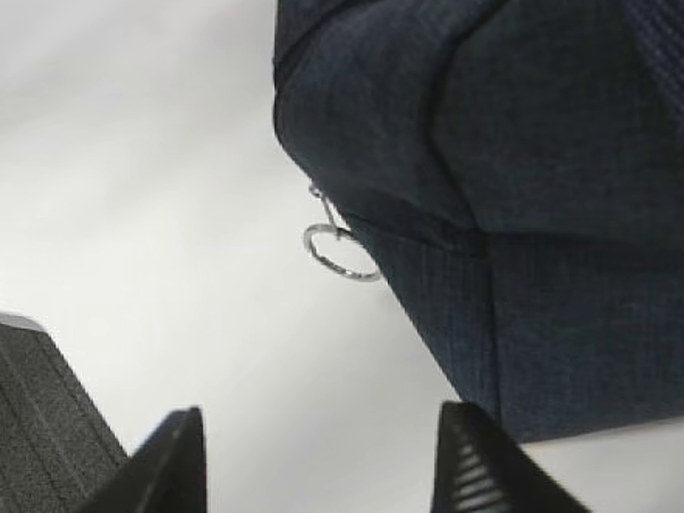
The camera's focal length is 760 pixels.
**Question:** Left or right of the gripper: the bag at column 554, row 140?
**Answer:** Relative to the end effector, the bag at column 554, row 140 falls on the right.

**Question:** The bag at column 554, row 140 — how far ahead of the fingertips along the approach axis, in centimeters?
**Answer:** Looking down the gripper's axis, the fingertips are behind the bag at column 554, row 140 by 3.2 centimeters.

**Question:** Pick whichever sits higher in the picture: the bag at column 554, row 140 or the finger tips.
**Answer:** In the picture, the bag at column 554, row 140 appears higher than the finger tips.

